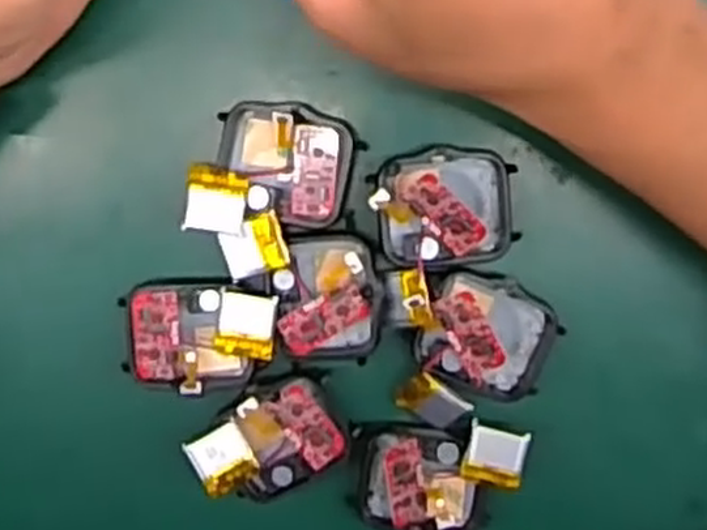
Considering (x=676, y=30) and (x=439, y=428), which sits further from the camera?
(x=439, y=428)

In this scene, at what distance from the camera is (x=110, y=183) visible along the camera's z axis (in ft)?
1.083

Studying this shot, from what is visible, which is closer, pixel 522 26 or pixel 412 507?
pixel 522 26

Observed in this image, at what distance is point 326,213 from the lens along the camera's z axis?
1.065 ft

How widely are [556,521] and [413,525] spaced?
5.0cm

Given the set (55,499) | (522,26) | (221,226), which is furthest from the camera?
(55,499)

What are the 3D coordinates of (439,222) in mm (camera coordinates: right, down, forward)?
(28, -14, 319)

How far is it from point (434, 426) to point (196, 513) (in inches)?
3.64

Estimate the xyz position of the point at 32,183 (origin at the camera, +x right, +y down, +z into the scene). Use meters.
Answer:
(-0.109, -0.028, 0.333)

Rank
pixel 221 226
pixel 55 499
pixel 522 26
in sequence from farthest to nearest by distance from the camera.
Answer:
pixel 55 499
pixel 221 226
pixel 522 26

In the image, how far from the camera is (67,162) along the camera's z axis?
1.086 ft

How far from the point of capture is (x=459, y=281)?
0.330 meters

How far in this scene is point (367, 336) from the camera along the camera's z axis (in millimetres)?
330

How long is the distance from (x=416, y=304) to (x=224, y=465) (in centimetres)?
8.5

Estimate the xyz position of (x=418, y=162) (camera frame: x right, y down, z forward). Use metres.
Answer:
(0.021, -0.034, 0.320)

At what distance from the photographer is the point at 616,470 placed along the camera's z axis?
343 mm

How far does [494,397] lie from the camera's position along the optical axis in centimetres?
33.1

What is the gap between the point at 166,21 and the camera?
322mm

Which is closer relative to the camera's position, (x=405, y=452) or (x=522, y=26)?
(x=522, y=26)

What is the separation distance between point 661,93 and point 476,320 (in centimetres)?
9.5

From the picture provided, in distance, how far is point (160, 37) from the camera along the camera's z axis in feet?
1.058

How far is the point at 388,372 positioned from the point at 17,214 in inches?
5.44

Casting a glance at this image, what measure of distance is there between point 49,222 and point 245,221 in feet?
0.229
